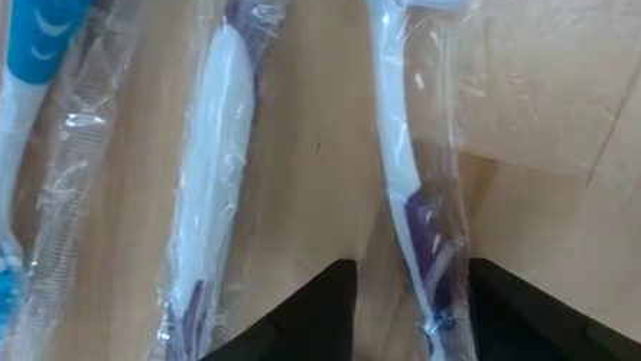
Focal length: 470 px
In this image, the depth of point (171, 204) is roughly ten centimetres.
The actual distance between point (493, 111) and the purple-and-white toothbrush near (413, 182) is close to two centimetres.
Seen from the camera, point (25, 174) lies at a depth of ten centimetres.
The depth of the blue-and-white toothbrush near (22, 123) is nine centimetres.
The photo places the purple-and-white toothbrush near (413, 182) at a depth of nine centimetres.
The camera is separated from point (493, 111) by nine centimetres.
